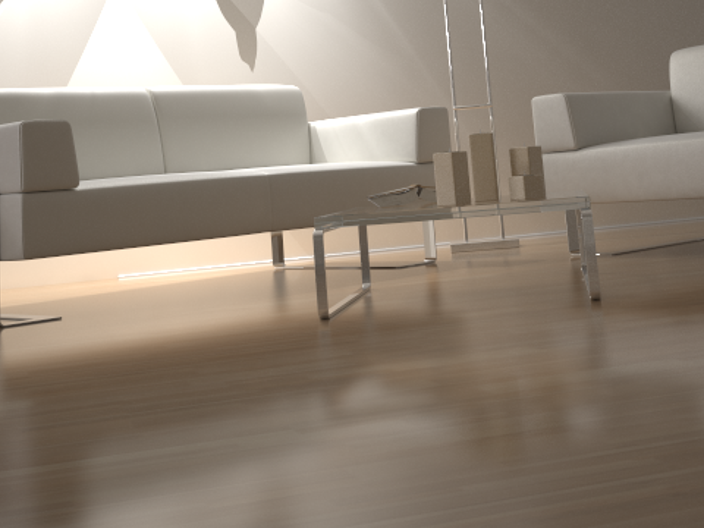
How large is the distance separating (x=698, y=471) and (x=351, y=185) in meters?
3.13

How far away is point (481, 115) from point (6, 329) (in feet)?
9.74

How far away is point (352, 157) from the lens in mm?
5031

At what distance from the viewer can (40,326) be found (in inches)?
150

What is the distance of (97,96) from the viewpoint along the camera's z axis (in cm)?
465

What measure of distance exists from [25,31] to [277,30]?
1.12 metres

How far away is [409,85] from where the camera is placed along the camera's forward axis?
19.8ft

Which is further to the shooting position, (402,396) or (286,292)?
(286,292)

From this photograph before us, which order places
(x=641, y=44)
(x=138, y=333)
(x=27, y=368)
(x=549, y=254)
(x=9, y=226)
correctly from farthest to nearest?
(x=641, y=44) > (x=549, y=254) > (x=9, y=226) > (x=138, y=333) > (x=27, y=368)

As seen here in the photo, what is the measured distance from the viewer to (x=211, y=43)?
19.0 feet

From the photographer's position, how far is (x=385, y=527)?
1.38 metres

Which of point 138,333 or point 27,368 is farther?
point 138,333

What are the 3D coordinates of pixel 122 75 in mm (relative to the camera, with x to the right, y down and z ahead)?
(-1015, -814, 5673)

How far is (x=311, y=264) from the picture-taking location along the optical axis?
5505mm

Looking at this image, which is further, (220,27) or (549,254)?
(220,27)

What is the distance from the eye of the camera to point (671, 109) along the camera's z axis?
493cm

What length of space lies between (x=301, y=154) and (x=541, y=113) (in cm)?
105

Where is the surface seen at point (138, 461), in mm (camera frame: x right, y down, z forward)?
(-278, 248, 1808)

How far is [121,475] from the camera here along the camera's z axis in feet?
5.67

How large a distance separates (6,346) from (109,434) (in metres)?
1.42

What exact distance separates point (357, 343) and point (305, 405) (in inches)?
27.6

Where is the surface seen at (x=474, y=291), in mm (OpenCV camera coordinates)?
(346, 73, 3751)

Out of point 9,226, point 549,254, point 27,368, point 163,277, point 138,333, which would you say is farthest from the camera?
point 163,277
